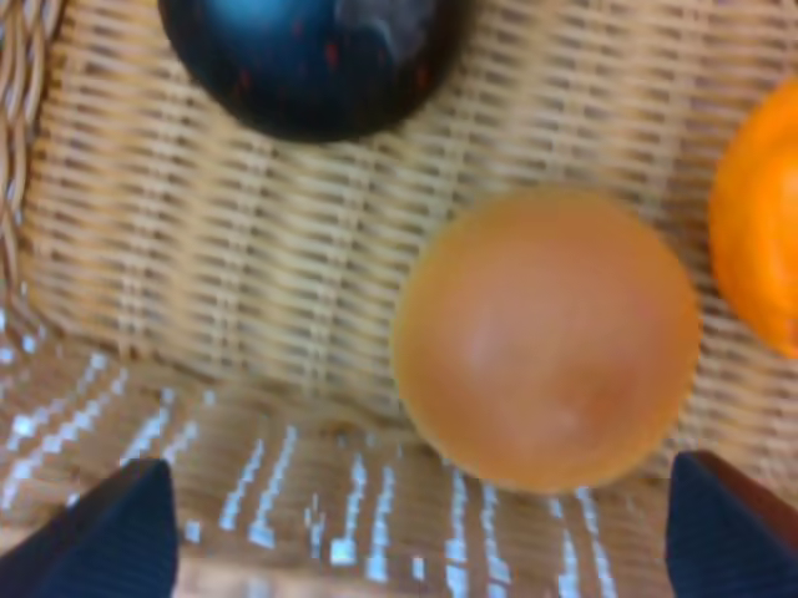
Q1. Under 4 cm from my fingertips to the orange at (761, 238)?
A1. no

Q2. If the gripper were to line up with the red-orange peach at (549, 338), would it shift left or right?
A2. right

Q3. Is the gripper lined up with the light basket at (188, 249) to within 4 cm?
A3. no

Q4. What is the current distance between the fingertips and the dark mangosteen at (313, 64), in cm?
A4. 7.9

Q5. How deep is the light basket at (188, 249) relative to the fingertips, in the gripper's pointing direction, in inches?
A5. 3.5

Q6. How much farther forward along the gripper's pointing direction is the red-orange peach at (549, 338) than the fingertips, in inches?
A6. 1.4

